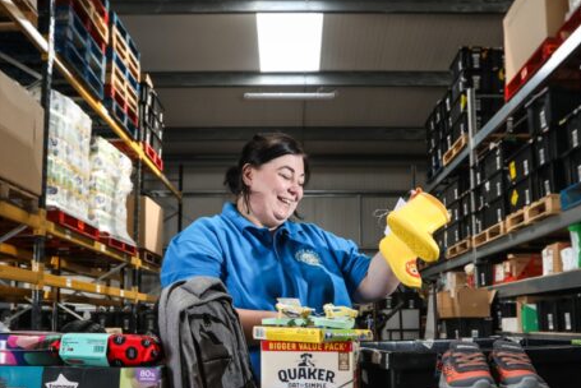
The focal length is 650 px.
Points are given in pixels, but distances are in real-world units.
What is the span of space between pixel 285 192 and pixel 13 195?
115 inches

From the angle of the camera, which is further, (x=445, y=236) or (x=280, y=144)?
(x=445, y=236)

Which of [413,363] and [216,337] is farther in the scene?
[216,337]

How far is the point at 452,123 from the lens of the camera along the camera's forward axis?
29.5 feet

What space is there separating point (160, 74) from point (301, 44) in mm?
2571

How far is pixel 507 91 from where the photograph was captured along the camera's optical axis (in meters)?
6.50

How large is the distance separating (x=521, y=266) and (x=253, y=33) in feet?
16.9

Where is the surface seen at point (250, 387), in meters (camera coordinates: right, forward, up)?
(-0.10, 1.60, -0.49)

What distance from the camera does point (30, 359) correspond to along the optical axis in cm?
124

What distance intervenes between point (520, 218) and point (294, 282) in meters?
4.27

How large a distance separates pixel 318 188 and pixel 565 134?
9549 millimetres

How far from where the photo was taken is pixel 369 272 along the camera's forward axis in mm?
2421

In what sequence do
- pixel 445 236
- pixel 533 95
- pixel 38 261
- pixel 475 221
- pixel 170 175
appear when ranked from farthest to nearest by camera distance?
pixel 170 175, pixel 445 236, pixel 475 221, pixel 533 95, pixel 38 261

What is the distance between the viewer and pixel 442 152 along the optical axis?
991 cm

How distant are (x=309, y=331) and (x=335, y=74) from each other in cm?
985

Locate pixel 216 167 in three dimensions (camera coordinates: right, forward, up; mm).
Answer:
(-1657, 14702, 567)

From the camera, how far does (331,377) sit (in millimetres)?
1250

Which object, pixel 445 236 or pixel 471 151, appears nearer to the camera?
pixel 471 151

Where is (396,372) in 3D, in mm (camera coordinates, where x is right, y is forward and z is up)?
(206, 1244, -346)

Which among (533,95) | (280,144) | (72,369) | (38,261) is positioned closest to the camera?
(72,369)

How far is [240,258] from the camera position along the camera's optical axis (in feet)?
7.78

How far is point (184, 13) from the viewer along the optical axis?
28.4 feet

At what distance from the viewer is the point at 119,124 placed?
705 cm
